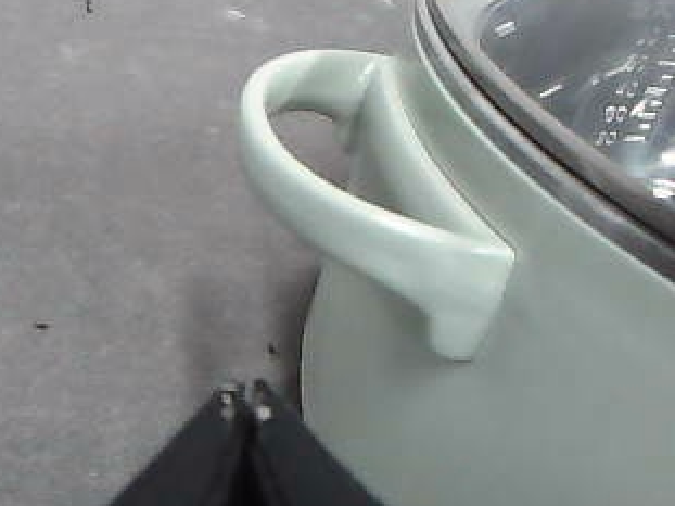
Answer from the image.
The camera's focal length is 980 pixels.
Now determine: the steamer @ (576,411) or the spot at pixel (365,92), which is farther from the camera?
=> The spot at pixel (365,92).
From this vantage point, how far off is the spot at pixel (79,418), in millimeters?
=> 276 mm.
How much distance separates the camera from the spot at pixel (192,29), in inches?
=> 19.3 in.
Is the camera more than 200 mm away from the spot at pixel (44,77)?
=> Yes.
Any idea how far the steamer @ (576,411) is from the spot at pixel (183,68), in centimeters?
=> 32.5 cm.
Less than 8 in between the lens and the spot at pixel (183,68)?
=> No.
